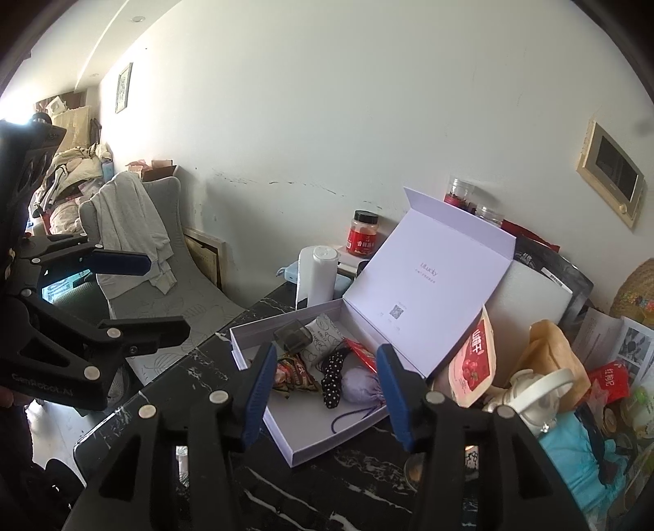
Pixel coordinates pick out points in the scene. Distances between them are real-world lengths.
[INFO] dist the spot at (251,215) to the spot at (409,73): 66.7 centimeters
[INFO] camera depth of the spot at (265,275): 91.1 centimeters
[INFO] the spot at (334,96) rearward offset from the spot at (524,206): 10.7 centimeters
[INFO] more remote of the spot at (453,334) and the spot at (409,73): The spot at (409,73)
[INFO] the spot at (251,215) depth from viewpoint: 82.7 centimeters
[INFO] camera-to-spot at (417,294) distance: 39.3 centimeters
